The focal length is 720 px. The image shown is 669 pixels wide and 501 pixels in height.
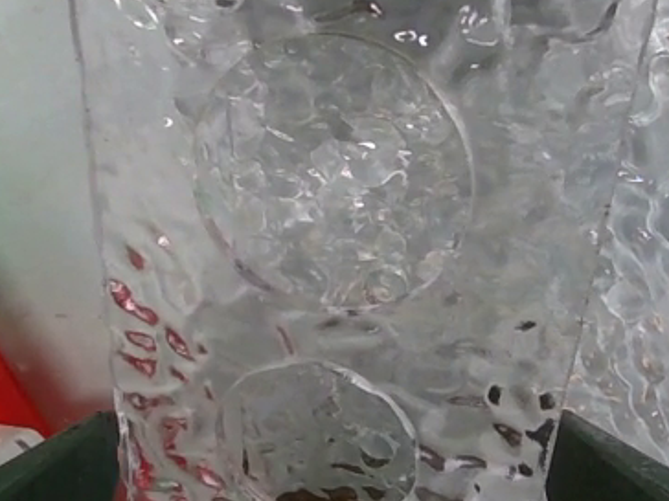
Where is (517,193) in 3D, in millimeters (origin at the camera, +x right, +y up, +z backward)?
(22, 7, -86)

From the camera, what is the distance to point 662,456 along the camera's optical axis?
176mm

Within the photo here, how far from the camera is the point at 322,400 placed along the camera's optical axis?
10.0 cm

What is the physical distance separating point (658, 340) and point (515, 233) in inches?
3.82

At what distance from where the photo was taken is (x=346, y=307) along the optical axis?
0.310 ft

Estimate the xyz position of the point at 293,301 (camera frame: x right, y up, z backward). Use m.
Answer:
(-0.005, -0.007, -0.095)

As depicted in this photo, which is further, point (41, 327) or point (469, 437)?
point (41, 327)

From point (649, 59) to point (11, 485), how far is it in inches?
5.31

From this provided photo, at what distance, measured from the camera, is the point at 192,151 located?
0.091 metres

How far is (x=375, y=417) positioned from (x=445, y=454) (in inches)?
0.45

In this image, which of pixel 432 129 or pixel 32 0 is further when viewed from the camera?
pixel 32 0

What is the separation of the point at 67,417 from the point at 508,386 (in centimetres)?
18.0

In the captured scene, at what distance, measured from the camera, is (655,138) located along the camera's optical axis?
0.149m

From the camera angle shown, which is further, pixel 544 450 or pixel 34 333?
pixel 34 333

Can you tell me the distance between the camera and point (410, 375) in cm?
9.7

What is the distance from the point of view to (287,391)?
0.331 ft

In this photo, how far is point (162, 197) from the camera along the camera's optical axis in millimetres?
94
